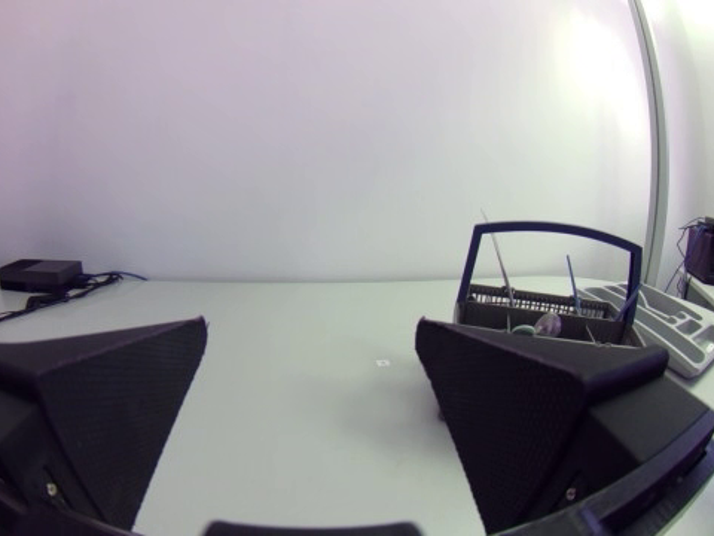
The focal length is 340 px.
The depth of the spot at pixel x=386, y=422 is 0.34 m.
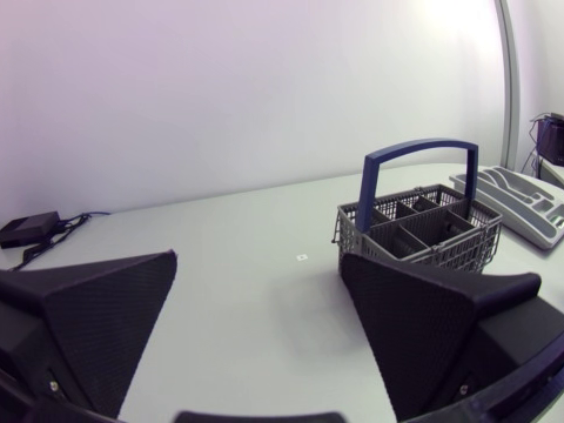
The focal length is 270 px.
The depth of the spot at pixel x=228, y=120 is 0.71 m.
